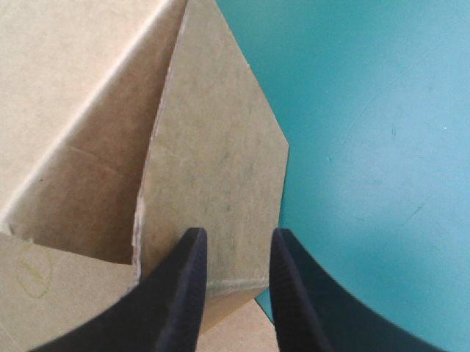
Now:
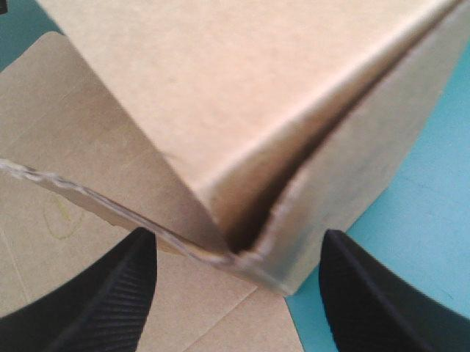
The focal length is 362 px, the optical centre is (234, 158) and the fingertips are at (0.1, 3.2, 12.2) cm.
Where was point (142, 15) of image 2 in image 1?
out of view
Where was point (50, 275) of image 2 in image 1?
[41, 333]
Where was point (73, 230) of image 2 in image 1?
[48, 285]
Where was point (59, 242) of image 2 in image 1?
[39, 300]
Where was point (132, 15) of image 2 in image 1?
out of view
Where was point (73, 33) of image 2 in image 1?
out of view
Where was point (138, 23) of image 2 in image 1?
out of view
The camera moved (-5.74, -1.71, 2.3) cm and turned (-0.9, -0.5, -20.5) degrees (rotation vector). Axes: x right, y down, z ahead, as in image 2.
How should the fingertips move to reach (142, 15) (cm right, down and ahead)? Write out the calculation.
In image 1: out of view, so can't triangulate
Depth ~ 10.4 cm
Right of the camera = (x - centre x) * depth / focal length = (142 - 234) * 10.4 / 362 = -2.6 cm
Down from the camera = (y - centre y) * depth / focal length = (15 - 158) * 10.4 / 362 = -4.1 cm
From the fingertips = (right, down, depth) - fingertips = (-2.6, -4.1, 10.4) - (0.1, 3.2, 12.2) = (-2.7, -7.3, -1.8) cm
Between the fingers? no
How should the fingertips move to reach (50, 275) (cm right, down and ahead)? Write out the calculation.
In image 1: (41, 333)
Lens distortion: small
Corrected for the turn = (41, 333) rotated by (0.9, 0.5, 20.5) degrees = (-1, 248)
Parallax in x = -1 - 50 = -51 px
Pixels from centre = -1 - 234 = -235 px
Depth = (focal length * move right - pixels from centre * move ahead) / parallax = (362 * (-5.74) - (-235) * 2.3) / (-51) = (-2077.88 - (-540.5)) / (-51) = -1537.38 / (-51) = 30.1 cm
Right of the camera ~ -15.1 cm
Down from the camera ~ 9.6 cm
From the fingertips = (right, down, depth) - fingertips = (-15.1, 9.6, 30.1) - (0.1, 3.2, 12.2) = (-15.2, 6.4, 17.9) cm
Between the fingers? no
